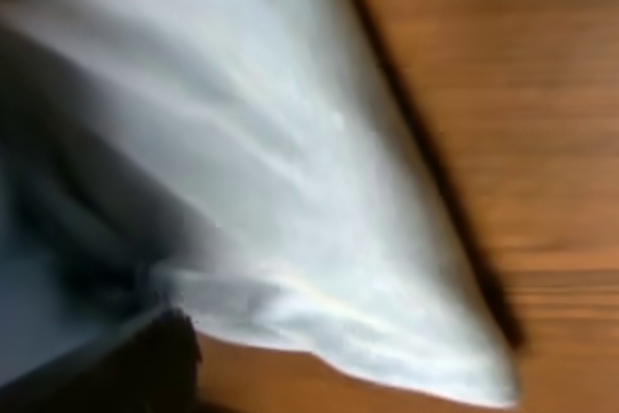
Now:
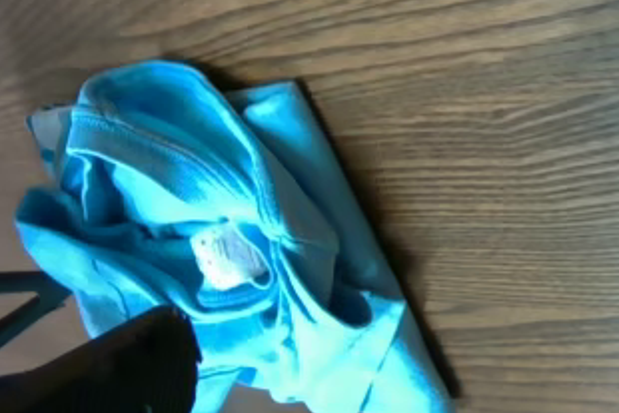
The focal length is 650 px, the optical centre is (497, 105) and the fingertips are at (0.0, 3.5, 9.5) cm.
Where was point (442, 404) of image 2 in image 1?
[505, 366]
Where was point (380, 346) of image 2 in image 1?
[418, 302]
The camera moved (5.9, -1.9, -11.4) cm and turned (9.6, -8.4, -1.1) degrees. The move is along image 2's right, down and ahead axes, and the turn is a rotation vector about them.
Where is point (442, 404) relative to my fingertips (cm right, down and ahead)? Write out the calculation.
Same point in image 1: (505, 366)
Lens distortion: small
Corrected for the turn = (505, 366) rotated by (-9.6, 8.4, 1.1) degrees = (600, 509)
Parallax in x = 600 - 442 = 158 px
Pixels from centre = 600 - 497 = 103 px
Depth = (focal length * move right - pixels from centre * move ahead) / parallax = (650 * 5.9 - 103 * (-11.4)) / 158 = (3835 - (-1174.2)) / 158 = 5009.2 / 158 = 31.7 cm
Right of the camera = (x - centre x) * depth / focal length = (442 - 497) * 31.7 / 650 = -2.7 cm
Down from the camera = (y - centre y) * depth / focal length = (404 - 105) * 31.7 / 650 = 14.6 cm
Offset = (right, down, depth) - fingertips = (-2.7, 14.6, 31.7) - (0.0, 3.5, 9.5) = (-2.7, 11.1, 22.2) cm
Is that point where the fingertips would close? no
